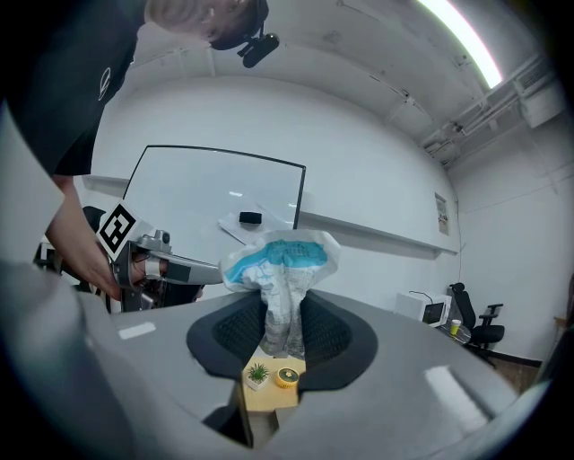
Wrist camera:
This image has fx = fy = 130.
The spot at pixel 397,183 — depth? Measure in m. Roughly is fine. around 1.14 meters
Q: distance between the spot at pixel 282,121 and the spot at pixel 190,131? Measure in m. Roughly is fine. around 0.85 meters
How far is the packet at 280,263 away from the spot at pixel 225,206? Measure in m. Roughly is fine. around 0.69 meters
